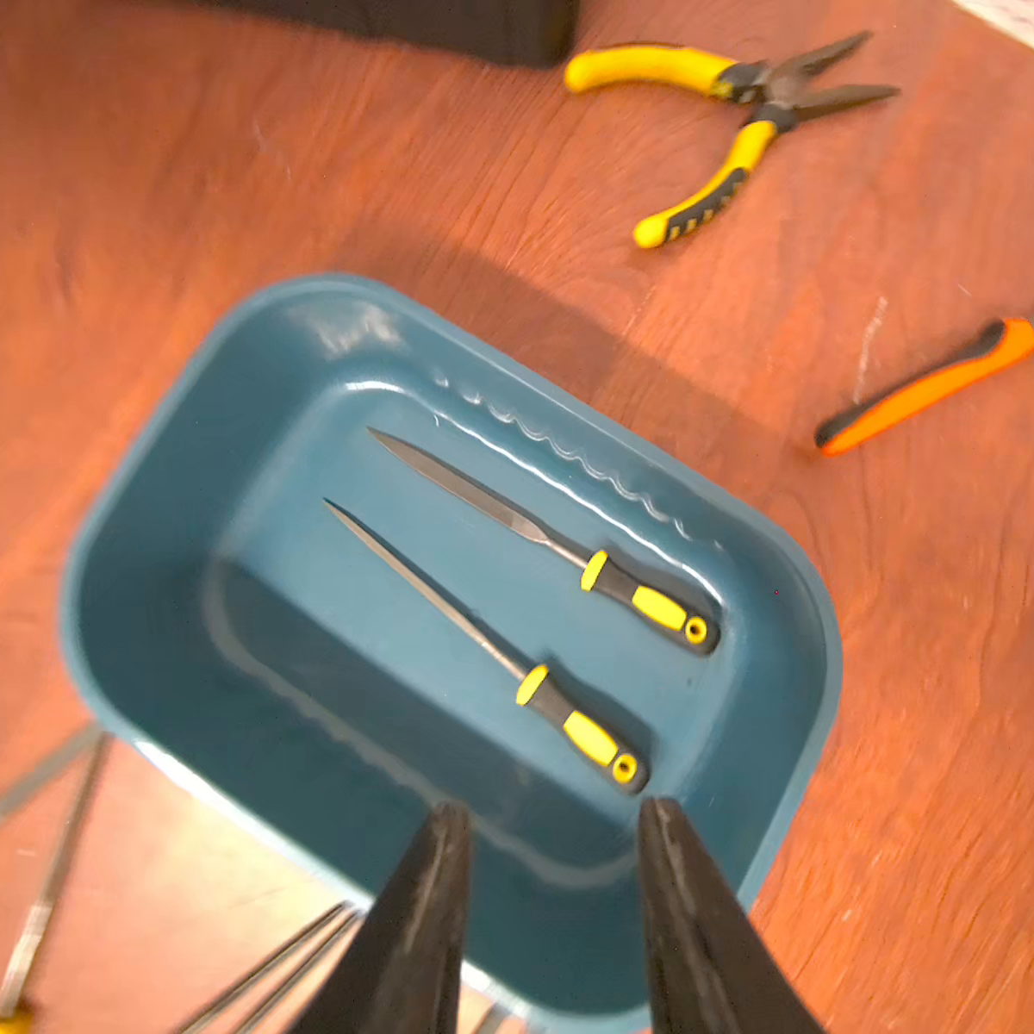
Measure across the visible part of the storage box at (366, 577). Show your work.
Physical span: about 24.4 cm
Opposite edges: (146, 427), (774, 857)
Span in the image = sqrt((774 - 146)^2 + (857 - 427)^2) = 761 px
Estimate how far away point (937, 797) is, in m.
0.25
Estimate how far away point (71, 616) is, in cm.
19.0
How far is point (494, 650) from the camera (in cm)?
24.3
